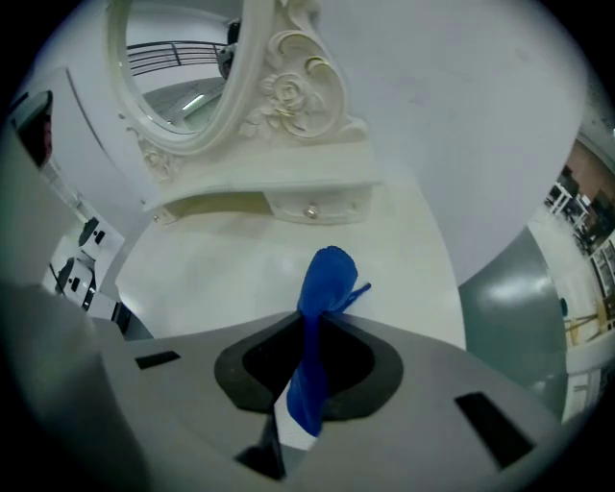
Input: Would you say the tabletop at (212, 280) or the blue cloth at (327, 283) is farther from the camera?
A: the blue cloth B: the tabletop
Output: B
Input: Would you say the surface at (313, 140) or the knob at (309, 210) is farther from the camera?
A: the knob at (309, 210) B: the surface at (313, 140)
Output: B
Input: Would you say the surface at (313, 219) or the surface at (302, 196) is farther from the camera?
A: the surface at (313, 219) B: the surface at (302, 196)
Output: A
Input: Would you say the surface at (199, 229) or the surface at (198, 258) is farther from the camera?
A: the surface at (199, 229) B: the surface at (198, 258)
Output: A
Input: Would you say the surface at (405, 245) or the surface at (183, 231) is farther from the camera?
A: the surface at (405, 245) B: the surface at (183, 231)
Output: B
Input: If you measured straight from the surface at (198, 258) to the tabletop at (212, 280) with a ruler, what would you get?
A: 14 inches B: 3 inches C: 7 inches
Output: B
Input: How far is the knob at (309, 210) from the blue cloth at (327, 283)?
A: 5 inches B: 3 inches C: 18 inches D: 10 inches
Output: A
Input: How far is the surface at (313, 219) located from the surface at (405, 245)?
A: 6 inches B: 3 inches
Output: A
